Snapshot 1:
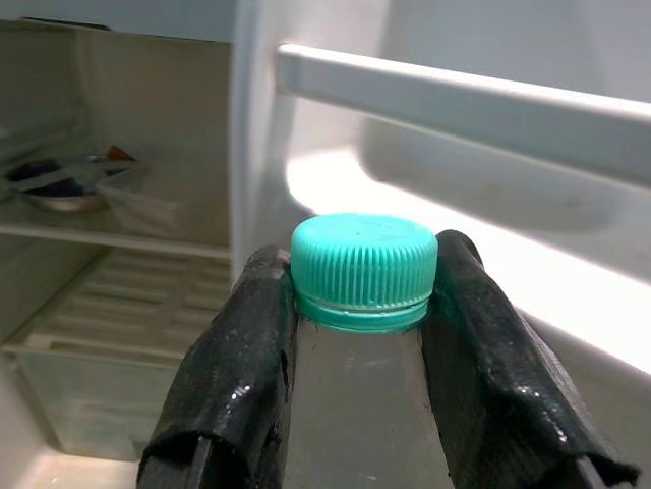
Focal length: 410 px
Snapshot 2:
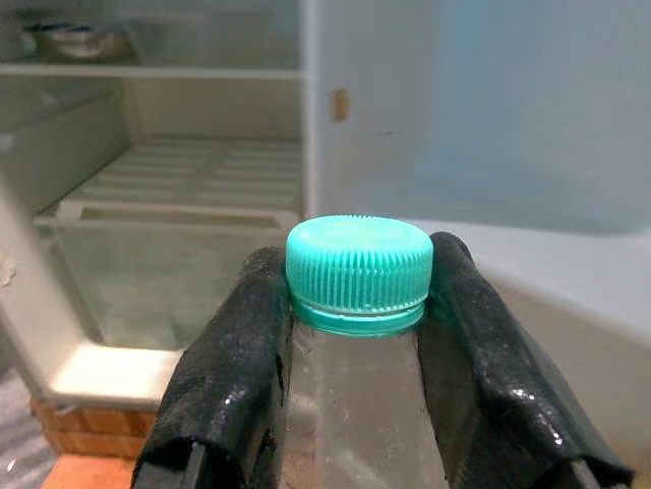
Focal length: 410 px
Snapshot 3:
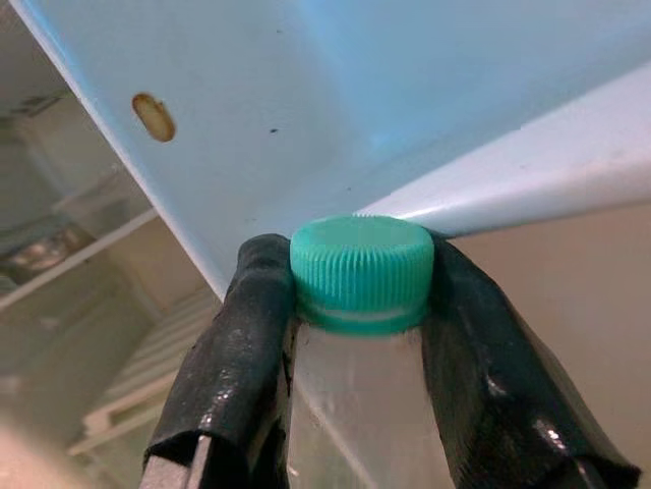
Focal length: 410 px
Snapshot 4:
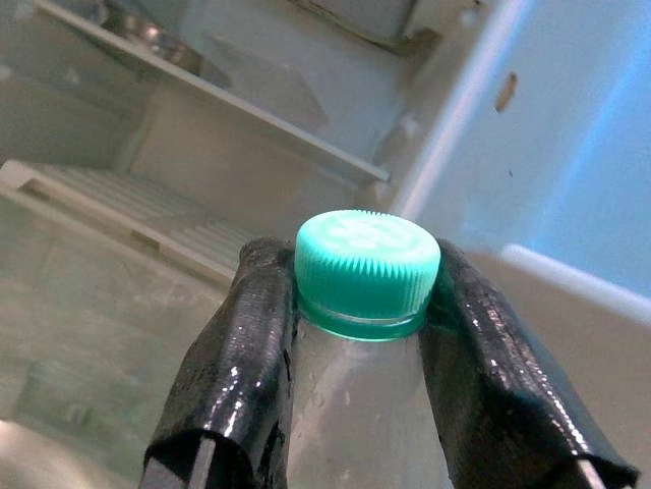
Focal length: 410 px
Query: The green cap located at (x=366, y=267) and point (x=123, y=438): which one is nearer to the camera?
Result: The green cap located at (x=366, y=267)
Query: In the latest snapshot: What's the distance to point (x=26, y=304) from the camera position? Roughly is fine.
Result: 404 mm
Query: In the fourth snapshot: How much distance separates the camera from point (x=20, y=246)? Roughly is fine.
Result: 397 mm
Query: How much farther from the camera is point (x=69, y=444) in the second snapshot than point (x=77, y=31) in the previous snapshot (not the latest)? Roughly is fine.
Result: 567 mm
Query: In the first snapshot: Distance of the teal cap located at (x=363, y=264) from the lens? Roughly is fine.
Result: 70 mm
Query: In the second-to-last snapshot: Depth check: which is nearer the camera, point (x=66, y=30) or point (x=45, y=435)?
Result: Point (x=66, y=30)
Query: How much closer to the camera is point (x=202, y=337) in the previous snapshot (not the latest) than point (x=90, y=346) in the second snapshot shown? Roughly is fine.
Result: 554 mm
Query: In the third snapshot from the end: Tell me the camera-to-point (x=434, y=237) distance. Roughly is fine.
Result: 90 mm
